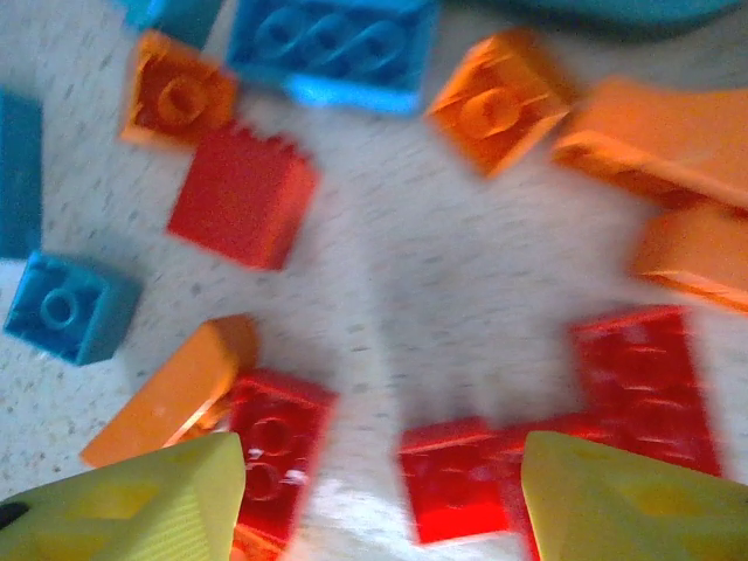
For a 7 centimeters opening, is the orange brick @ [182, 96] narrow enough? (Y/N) Y
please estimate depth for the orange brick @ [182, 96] Looks like 15.4 centimeters.
